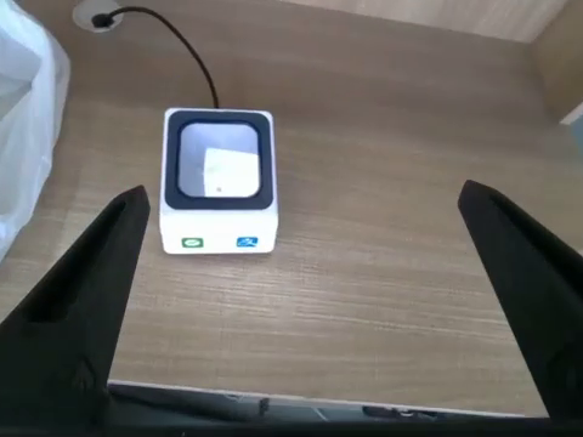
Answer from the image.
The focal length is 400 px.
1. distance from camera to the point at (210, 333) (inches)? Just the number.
12.8
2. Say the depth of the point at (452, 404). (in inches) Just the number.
13.4
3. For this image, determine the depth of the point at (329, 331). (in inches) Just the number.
13.6
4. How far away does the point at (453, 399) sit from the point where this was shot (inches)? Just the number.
13.4
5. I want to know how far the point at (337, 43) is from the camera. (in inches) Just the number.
20.3
